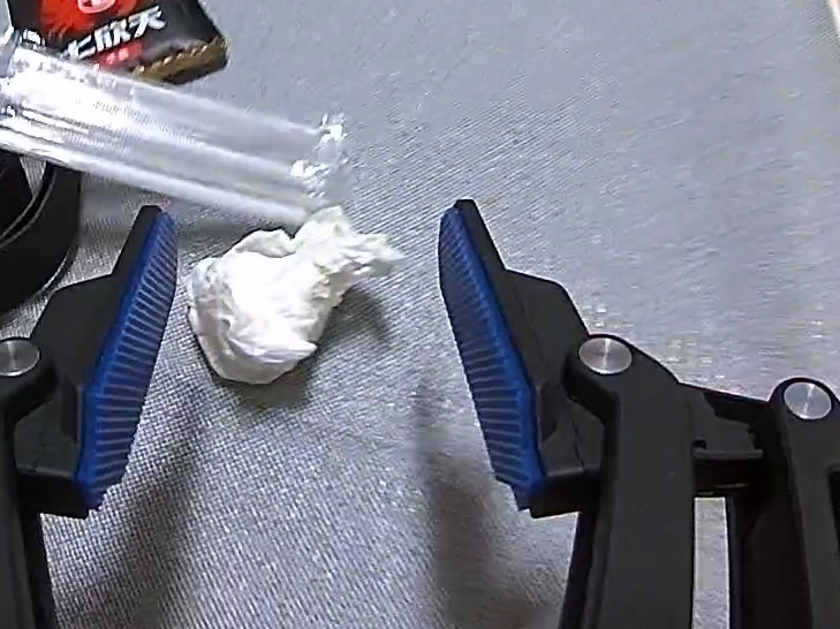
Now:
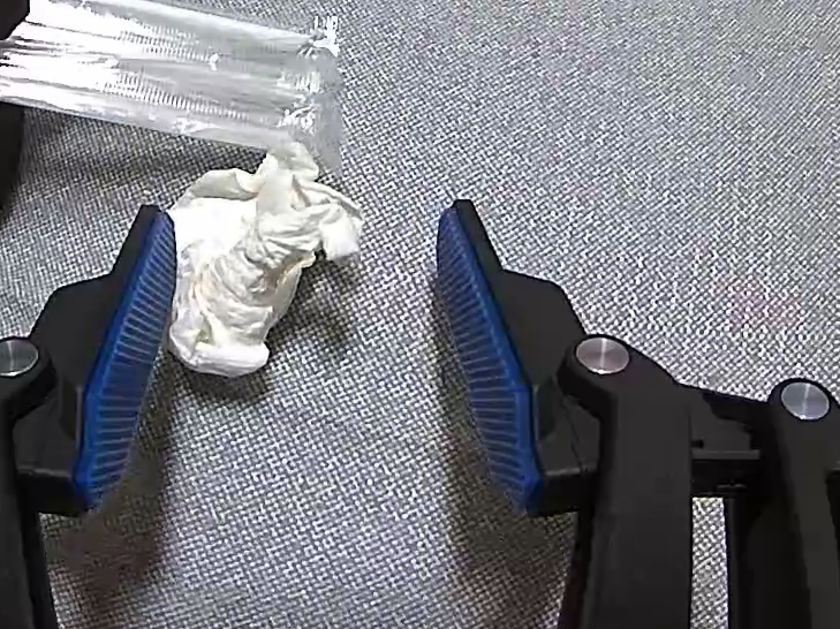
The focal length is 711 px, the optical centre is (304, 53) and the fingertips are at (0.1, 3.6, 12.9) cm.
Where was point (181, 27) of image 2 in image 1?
[213, 116]
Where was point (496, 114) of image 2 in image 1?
[482, 191]
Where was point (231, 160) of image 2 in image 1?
[256, 227]
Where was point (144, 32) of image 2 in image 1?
[190, 123]
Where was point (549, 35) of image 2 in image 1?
[527, 125]
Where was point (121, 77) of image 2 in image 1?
[163, 155]
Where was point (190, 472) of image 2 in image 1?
[218, 487]
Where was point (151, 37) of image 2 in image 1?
[196, 127]
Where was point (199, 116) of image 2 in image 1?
[229, 190]
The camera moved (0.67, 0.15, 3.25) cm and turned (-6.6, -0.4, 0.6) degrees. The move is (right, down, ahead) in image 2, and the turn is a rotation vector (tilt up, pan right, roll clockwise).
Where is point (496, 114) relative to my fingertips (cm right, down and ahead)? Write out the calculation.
Match in image 1: (482, 191)
Lens distortion: too large to triangulate
Depth by eye ~ 15.4 cm
Right of the camera ~ 4.3 cm
Down from the camera ~ 1.4 cm
Offset = (right, down, depth) - fingertips = (4.3, 1.4, 15.4) - (0.1, 3.6, 12.9) = (4.2, -2.2, 2.5) cm
Between the fingers? no
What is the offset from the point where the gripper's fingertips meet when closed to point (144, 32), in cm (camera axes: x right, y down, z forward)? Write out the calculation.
Match in image 1: (190, 123)
Lens distortion: small
Without the rotation = (190, 123) rotated by (6.6, 0.4, -0.6) degrees = (196, 42)
Shift in x = 196 - 144 = 52 px
Pixels from centre = 196 - 304 = -108 px
Depth = (focal length * move right - pixels from centre * move ahead) / shift = (711 * 0.67 - (-108) * 3.25) / 52 = (476.37 - (-351)) / 52 = 827.37 / 52 = 15.9 cm
Right of the camera = (x - centre x) * depth / focal length = (144 - 304) * 15.9 / 711 = -3.6 cm
Down from the camera = (y - centre y) * depth / focal length = (32 - 53) * 15.9 / 711 = -0.5 cm
Offset = (right, down, depth) - fingertips = (-3.6, -0.5, 15.9) - (0.1, 3.6, 12.9) = (-3.7, -4.1, 3.0) cm
Between the fingers? no
